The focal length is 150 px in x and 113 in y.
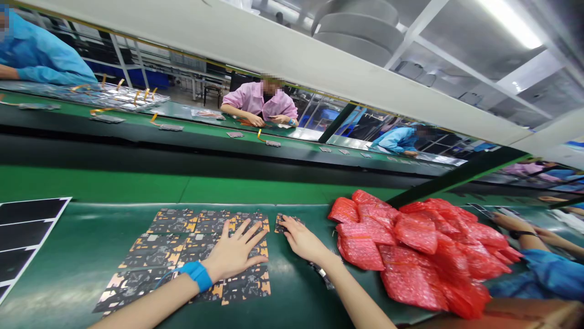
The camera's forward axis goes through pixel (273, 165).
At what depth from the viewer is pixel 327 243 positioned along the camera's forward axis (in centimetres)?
42.6

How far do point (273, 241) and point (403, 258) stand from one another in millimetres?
359

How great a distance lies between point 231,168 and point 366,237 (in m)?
0.534

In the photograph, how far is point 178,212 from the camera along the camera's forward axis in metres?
0.377

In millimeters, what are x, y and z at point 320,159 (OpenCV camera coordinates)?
(292, -52, 901)

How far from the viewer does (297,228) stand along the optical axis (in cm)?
37.7

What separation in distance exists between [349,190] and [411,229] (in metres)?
0.279

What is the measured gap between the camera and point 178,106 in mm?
927

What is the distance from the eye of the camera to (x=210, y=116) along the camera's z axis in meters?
0.933

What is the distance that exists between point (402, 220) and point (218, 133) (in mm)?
922

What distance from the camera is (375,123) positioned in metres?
3.732

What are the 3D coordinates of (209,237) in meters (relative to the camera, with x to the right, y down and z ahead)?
(-0.153, 0.231, 0.350)

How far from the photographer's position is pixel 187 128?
29.59 inches

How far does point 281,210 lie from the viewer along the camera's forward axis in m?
0.473

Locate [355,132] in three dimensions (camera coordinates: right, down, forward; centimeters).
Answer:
(200.9, -108.4, 354.8)

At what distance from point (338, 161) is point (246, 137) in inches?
23.99

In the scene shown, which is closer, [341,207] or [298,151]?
[341,207]

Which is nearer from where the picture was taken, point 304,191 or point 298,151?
point 304,191

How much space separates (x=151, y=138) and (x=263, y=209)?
58.3 cm

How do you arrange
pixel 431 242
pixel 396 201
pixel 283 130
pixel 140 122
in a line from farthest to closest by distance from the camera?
pixel 283 130, pixel 140 122, pixel 396 201, pixel 431 242

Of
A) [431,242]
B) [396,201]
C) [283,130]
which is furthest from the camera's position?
[283,130]

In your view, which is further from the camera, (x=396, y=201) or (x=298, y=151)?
(x=298, y=151)

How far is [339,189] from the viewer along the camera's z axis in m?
0.664
